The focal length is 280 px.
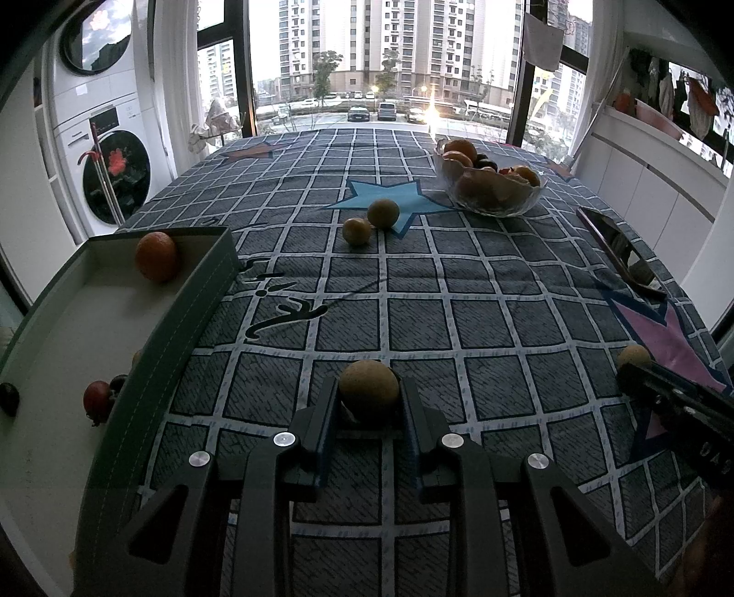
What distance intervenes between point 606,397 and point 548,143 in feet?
7.25

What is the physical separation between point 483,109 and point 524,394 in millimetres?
2253

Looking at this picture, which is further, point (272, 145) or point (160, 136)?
point (160, 136)

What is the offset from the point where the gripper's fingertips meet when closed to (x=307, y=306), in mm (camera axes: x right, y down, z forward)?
(-37, -39, 36)

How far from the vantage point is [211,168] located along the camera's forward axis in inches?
15.06

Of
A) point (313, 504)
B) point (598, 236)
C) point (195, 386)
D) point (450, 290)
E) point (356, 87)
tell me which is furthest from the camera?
point (356, 87)

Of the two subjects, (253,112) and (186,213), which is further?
(253,112)

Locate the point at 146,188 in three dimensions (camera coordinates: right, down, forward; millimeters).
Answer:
(-1221, -684, 1078)

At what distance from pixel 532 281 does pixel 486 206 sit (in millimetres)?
93

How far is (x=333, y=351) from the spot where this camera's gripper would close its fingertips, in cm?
2.9

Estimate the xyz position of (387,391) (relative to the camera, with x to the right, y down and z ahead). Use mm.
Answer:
(7, 30, 107)

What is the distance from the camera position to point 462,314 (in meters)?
0.17

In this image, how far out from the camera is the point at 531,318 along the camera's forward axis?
0.535 feet

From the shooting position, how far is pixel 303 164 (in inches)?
13.94

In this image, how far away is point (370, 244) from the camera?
212 millimetres

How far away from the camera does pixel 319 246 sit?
20.9cm

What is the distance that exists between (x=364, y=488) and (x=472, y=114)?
2.30 meters

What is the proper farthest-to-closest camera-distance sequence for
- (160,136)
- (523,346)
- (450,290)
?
1. (160,136)
2. (450,290)
3. (523,346)

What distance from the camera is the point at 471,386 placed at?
0.13 m

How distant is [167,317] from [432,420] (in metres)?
0.13

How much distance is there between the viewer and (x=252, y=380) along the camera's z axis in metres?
0.13

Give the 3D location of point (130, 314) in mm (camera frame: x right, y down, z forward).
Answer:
(-177, 0, 155)

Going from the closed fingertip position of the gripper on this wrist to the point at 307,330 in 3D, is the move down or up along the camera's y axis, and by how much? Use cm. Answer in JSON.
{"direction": "up", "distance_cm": 2.6}

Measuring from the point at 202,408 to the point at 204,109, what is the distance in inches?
73.00

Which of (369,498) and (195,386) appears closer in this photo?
(369,498)

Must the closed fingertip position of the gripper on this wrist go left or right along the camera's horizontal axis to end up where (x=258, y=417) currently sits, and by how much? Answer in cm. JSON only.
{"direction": "left", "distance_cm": 5.1}

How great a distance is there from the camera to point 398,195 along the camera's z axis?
0.28 metres
